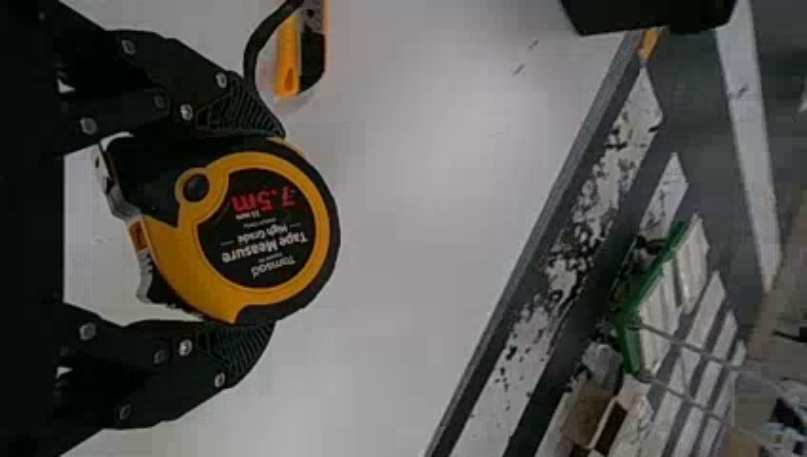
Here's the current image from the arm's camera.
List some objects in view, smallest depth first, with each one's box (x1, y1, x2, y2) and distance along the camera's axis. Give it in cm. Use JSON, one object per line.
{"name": "orange utility knife", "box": [274, 0, 327, 99], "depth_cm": 27.1}
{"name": "green metal frame", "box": [615, 221, 693, 377], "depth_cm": 209.7}

